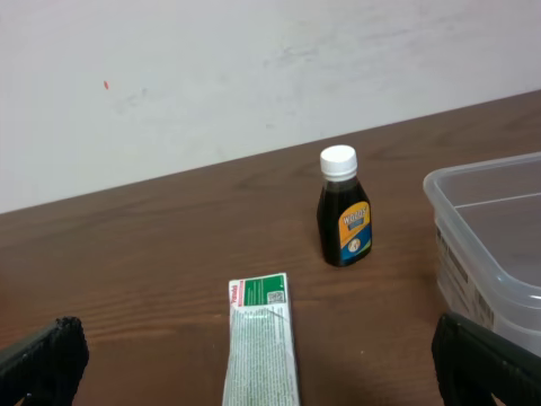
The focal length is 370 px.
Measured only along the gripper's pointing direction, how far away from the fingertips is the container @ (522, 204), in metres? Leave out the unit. 0.180
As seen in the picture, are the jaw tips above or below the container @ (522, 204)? below
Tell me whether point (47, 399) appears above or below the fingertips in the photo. below
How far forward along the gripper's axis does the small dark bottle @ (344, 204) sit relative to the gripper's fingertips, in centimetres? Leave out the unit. 21.3
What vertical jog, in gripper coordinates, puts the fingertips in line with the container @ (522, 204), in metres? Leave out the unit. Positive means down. 0.051
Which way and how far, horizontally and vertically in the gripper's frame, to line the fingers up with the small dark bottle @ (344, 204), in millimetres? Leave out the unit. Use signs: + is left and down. -81, 67
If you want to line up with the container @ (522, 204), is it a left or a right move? right
